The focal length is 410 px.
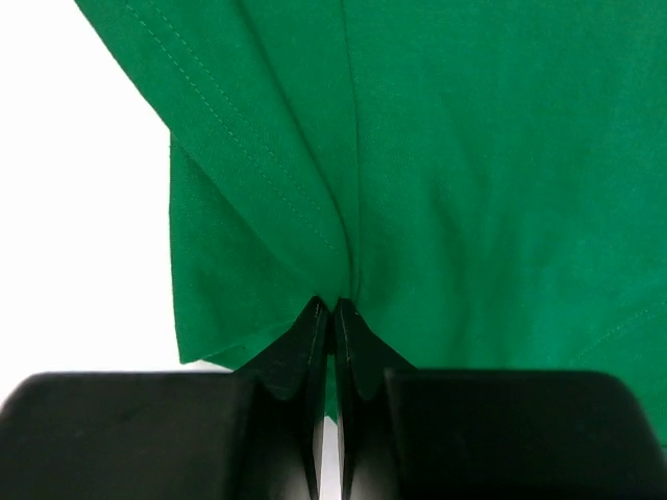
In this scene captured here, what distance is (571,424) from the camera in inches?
1.20

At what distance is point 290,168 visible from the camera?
5.34 inches

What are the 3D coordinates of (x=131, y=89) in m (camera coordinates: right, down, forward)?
(-0.064, -0.052, 0.132)

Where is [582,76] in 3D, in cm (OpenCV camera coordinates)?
(8.0, -5.5, 12.9)

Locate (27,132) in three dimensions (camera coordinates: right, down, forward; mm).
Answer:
(-102, -39, 136)

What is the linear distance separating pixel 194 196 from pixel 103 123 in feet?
0.125

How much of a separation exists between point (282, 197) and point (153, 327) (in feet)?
0.256

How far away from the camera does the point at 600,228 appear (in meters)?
0.147

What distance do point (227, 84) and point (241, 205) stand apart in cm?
3.8

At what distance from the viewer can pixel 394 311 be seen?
157 millimetres

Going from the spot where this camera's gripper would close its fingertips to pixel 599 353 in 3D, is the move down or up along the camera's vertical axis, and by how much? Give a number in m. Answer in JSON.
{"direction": "down", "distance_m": 0.022}

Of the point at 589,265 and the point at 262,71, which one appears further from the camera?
the point at 589,265

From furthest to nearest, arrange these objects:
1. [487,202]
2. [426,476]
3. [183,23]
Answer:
[487,202] > [183,23] > [426,476]

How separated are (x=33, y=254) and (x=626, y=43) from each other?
0.215 metres

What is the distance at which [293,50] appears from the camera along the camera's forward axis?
0.406 ft

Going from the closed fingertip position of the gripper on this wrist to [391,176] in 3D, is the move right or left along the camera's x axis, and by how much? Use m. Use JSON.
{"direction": "right", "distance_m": 0.020}

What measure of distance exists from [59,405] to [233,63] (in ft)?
0.373

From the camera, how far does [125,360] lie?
0.170 metres

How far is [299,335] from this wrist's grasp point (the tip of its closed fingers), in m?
0.045

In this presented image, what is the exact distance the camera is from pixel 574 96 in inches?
5.18

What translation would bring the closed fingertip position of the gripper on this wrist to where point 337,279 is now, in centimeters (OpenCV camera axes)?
(0.3, -0.9, 0.1)

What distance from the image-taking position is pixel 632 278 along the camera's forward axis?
0.153 m

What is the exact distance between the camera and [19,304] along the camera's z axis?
0.159 metres

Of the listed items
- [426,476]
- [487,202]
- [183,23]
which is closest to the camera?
[426,476]

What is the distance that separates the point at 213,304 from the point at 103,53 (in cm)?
9.1

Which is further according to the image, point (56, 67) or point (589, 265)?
point (589, 265)

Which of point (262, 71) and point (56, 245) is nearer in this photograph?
point (262, 71)
